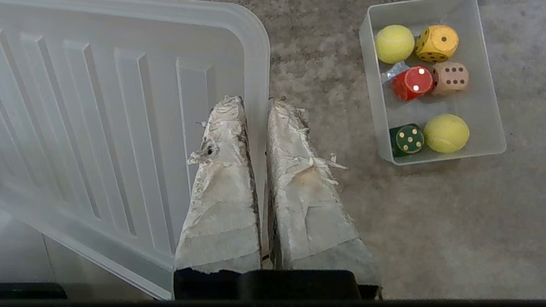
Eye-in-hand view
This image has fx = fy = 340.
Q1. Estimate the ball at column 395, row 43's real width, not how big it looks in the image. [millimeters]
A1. It's about 63 mm across.

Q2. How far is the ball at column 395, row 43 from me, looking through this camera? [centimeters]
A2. Its depth is about 57.2 cm.

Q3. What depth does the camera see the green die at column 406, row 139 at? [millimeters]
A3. Estimated at 565 mm.

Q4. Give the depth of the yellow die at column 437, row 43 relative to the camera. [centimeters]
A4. About 57.4 cm.

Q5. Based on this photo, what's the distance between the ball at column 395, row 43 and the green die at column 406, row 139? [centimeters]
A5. Close to 16.2 cm.

